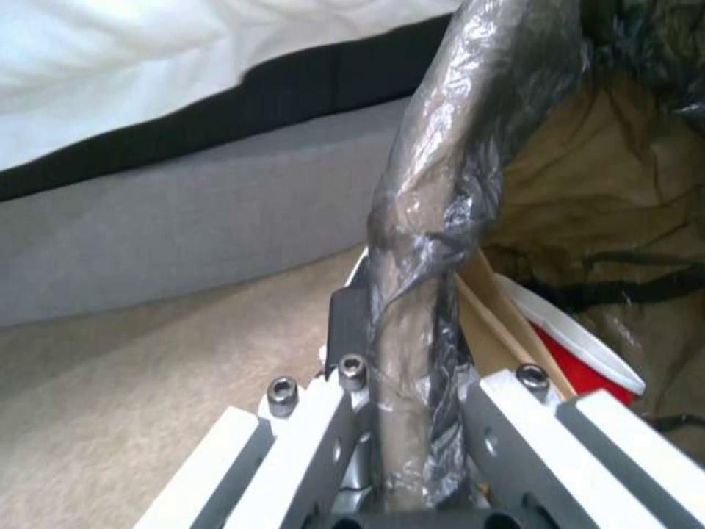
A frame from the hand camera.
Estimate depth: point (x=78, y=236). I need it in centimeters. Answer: 33
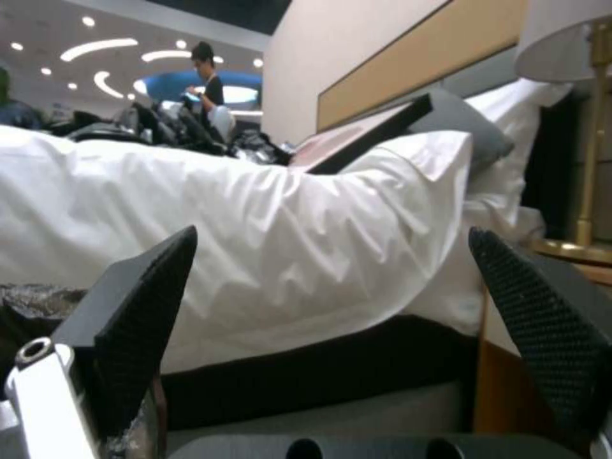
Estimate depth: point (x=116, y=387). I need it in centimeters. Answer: 8
